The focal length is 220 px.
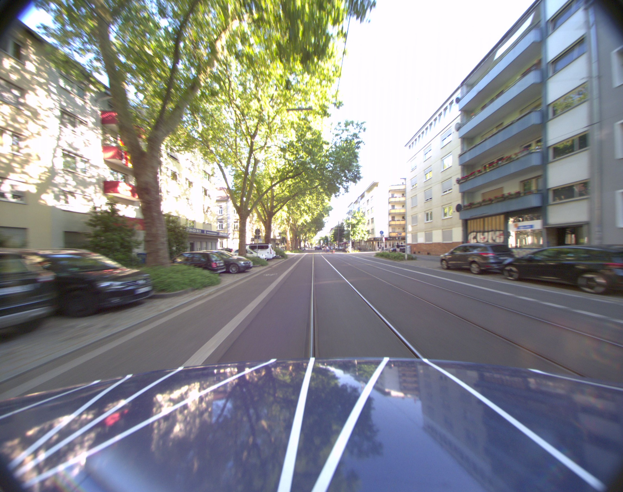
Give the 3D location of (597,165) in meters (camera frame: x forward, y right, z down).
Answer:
(11.31, 14.71, -4.30)

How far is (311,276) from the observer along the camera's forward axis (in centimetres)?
1195

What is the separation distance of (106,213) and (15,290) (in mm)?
15673

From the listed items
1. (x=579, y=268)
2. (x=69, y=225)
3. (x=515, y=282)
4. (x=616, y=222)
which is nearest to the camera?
(x=579, y=268)

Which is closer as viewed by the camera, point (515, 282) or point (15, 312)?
point (15, 312)

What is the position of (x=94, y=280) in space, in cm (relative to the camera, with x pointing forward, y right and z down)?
(543, -542, 81)

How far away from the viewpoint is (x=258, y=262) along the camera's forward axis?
61.8 feet

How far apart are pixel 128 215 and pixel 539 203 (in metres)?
32.4

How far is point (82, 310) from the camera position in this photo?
5149mm

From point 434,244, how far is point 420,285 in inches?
832

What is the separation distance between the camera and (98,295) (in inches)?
206

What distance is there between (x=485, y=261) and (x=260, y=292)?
11355 millimetres

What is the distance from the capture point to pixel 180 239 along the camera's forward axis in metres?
23.5

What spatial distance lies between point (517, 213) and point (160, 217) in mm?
22474

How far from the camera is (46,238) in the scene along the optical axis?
45.7 ft

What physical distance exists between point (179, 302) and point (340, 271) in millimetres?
9559

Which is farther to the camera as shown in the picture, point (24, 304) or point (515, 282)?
point (515, 282)

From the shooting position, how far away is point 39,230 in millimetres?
13579

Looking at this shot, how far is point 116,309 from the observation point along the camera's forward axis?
5441 mm

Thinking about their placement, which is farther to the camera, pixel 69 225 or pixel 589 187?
pixel 69 225

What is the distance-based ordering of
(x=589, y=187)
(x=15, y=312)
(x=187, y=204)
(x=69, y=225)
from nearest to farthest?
(x=15, y=312) < (x=589, y=187) < (x=69, y=225) < (x=187, y=204)

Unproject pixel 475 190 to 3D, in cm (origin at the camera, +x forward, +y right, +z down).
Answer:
(2011, 1494, -536)

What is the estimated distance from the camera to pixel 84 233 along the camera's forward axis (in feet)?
53.2
